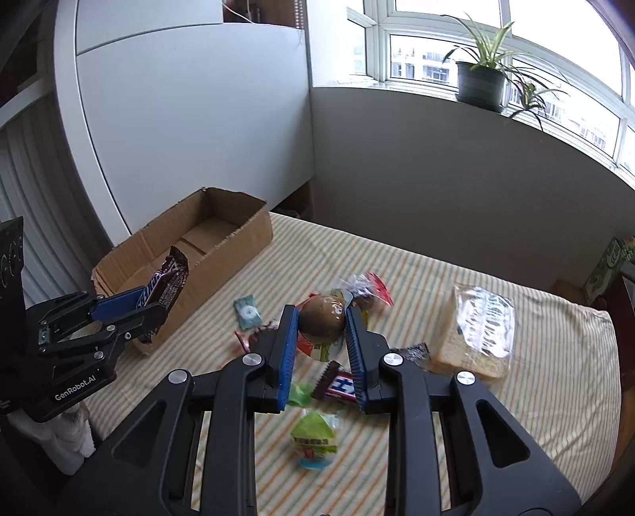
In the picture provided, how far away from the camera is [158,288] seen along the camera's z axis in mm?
152

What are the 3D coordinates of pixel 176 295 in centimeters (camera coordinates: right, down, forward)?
(-10.8, 3.4, 16.1)

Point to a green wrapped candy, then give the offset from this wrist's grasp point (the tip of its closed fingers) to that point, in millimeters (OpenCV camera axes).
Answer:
[247, 313], offset (-83, 35, 138)

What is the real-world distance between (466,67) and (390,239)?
2.016 feet

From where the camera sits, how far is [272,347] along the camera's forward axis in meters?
0.09

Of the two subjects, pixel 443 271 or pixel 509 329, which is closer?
pixel 509 329

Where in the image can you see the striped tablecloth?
(516, 397)

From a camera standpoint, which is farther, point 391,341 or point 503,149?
point 503,149

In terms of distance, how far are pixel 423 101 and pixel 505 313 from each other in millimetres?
561

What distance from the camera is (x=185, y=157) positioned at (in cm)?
39.3

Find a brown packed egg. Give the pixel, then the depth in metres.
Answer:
[321, 320], 0.110 metres

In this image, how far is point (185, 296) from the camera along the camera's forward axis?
247 mm

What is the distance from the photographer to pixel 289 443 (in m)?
0.16

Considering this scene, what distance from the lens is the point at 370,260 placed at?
325 millimetres

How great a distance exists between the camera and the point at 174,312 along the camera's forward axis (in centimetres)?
23.9

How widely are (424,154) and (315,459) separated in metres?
0.70

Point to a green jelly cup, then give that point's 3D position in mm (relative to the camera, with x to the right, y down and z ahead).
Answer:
[313, 440], at (-4, 147, 148)

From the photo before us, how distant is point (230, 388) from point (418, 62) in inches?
58.87

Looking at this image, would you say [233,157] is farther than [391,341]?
Yes

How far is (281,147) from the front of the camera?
635 mm

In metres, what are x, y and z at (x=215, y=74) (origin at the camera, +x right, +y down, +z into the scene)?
(-0.208, -0.355, 0.366)

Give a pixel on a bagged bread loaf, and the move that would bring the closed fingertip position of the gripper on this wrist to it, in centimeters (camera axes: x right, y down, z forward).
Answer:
(482, 329), offset (15.7, 3.9, 6.0)
